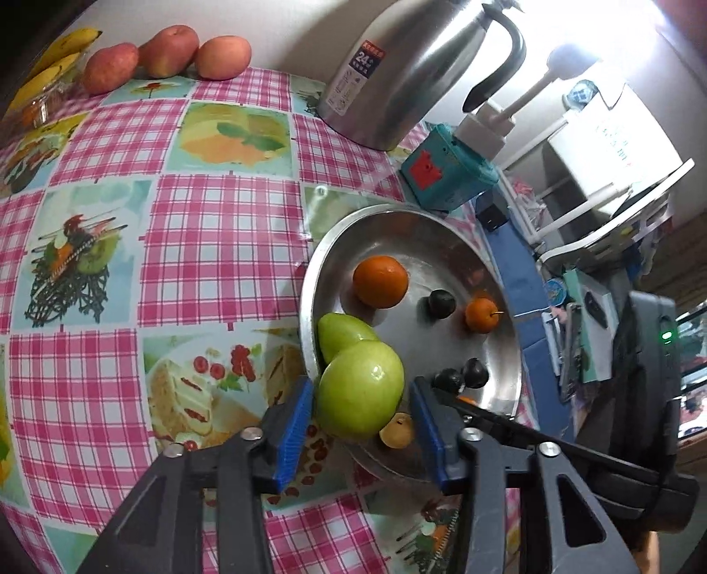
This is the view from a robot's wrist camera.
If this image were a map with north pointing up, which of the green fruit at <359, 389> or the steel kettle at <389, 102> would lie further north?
The steel kettle
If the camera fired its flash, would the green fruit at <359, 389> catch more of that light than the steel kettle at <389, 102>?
Yes
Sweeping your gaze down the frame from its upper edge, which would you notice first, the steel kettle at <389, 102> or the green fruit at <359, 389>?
The steel kettle
